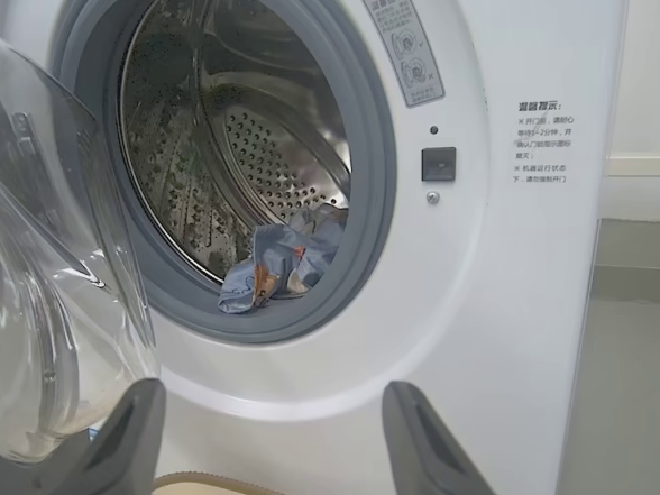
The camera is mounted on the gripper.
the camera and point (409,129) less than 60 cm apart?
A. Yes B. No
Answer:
A. Yes
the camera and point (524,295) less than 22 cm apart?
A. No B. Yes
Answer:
A. No
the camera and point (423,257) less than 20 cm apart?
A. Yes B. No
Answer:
B. No
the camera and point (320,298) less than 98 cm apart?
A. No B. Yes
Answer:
B. Yes
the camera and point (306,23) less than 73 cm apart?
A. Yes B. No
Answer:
A. Yes
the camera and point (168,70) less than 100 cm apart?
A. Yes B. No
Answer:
A. Yes
